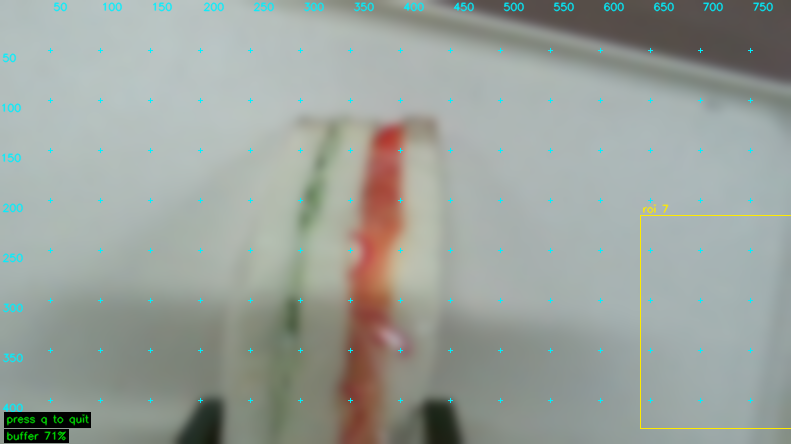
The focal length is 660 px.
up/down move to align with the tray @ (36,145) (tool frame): Up: 6.8cm.
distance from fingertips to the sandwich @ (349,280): 4.3cm.
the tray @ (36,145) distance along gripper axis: 5.3cm.
